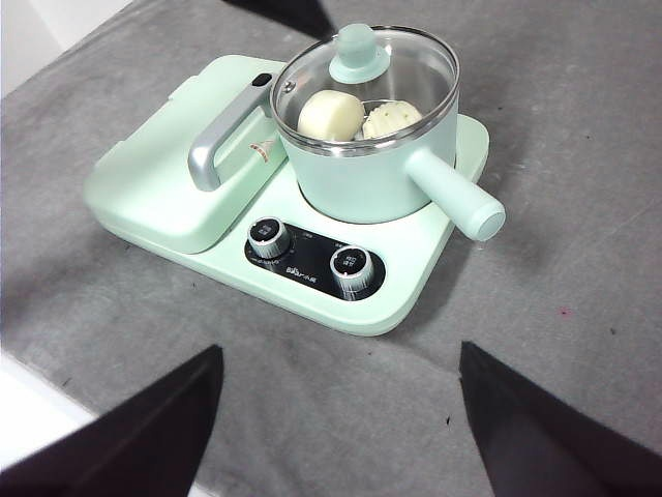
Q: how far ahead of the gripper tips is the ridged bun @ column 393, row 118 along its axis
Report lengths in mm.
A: 296 millimetres.
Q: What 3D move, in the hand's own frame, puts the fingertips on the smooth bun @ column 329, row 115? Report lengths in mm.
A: Left: 9 millimetres / up: 32 millimetres / forward: 315 millimetres.
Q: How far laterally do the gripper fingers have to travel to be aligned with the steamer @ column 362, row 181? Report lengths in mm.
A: Right: 18 millimetres.
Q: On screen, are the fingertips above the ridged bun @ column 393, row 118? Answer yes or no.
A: No.
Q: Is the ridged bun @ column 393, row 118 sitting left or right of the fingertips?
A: Right.
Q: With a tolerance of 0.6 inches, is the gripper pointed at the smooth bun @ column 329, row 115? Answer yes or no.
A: No.
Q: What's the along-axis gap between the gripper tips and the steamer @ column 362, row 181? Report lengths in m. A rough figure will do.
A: 0.26 metres.
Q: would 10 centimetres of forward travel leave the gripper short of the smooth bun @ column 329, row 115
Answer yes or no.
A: Yes.
